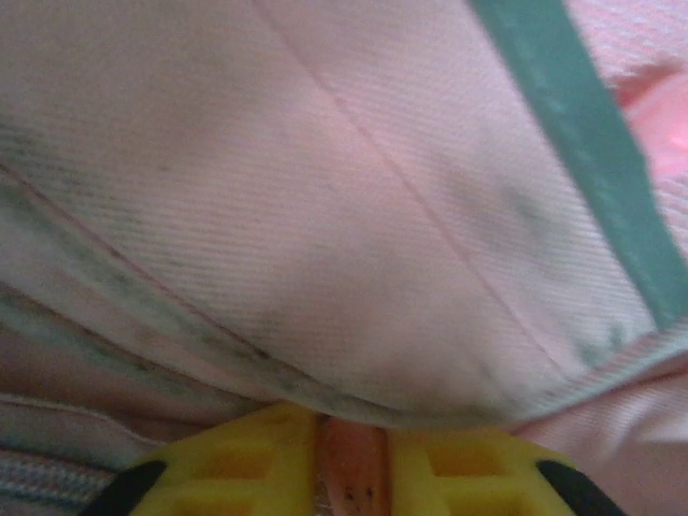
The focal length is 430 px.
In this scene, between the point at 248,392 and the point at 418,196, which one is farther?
the point at 248,392

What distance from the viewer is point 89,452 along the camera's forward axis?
0.07 meters

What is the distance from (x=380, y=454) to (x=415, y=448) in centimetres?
1.0

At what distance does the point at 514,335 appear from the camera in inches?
2.44

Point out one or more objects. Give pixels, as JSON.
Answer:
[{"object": "backpack", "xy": [323, 247]}, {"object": "grey-green strip", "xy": [581, 140]}]

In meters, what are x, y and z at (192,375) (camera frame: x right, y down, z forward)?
(-0.025, 0.020, 0.072)

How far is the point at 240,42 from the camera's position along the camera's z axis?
4.8 centimetres

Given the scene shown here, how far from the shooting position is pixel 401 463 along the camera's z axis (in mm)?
64

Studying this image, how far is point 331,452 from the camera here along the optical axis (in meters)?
0.08

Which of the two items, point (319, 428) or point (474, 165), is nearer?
point (474, 165)

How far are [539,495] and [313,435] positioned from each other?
0.04 m

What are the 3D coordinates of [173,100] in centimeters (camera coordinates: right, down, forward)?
(-1.9, -1.8, 4.8)

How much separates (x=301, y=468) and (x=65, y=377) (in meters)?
0.04

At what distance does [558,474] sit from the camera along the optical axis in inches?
2.38

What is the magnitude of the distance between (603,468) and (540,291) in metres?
0.08

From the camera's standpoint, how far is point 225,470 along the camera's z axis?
6.7cm

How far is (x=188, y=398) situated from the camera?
0.244ft

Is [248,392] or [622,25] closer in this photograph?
[622,25]
